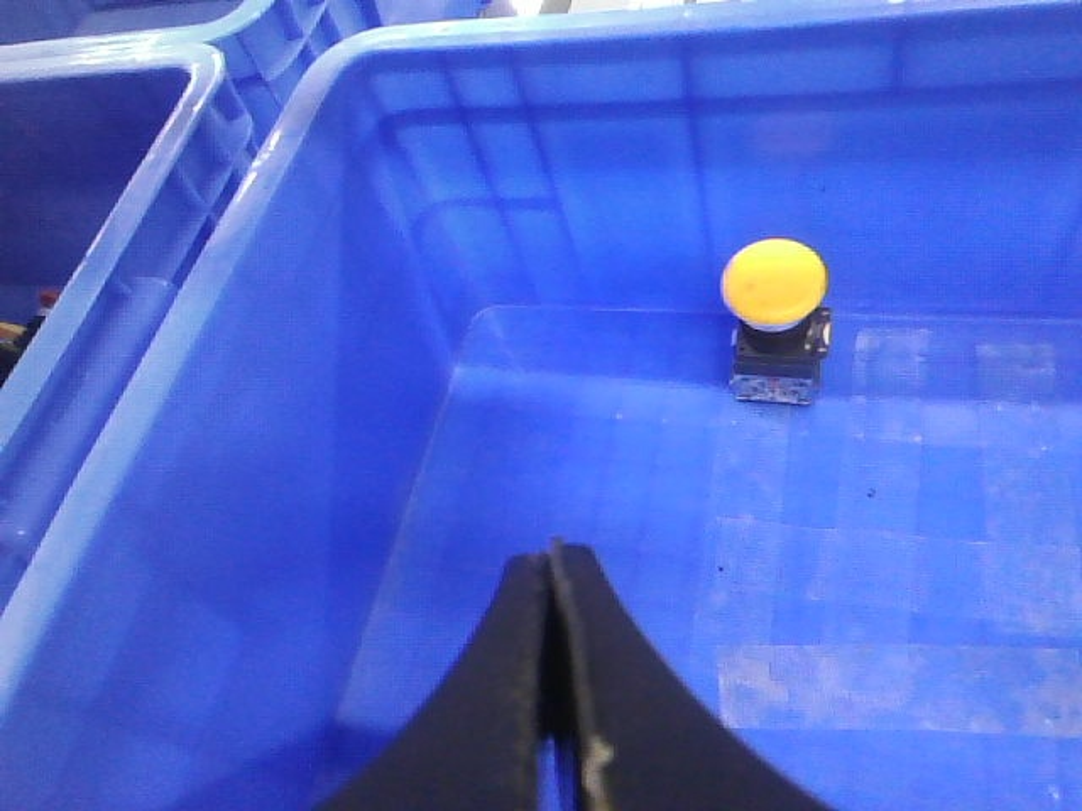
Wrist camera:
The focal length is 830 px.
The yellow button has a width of 4 cm.
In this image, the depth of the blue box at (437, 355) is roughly 40 cm.
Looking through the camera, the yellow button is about 30 cm away.
